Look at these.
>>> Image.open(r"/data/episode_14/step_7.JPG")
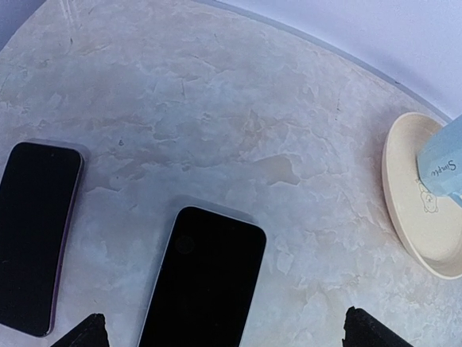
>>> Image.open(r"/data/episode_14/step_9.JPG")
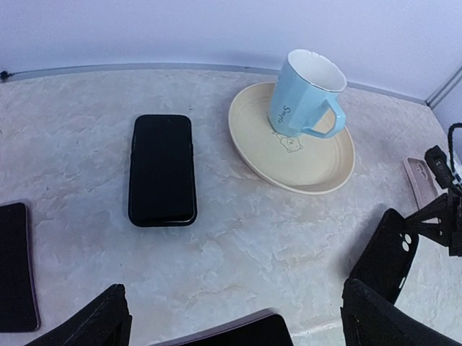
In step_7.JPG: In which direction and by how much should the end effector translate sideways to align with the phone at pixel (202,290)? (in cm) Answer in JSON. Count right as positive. {"right_cm": -1.5}
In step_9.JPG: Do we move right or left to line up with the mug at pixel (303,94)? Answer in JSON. {"answer": "right"}
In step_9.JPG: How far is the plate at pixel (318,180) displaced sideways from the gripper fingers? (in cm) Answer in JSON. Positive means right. {"right_cm": 12.0}
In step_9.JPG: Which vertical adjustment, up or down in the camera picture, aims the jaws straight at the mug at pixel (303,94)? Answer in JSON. {"answer": "up"}
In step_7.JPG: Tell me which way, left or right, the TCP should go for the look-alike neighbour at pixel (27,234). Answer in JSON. {"answer": "left"}
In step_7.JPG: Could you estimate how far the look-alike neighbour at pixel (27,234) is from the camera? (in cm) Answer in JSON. {"answer_cm": 17.3}
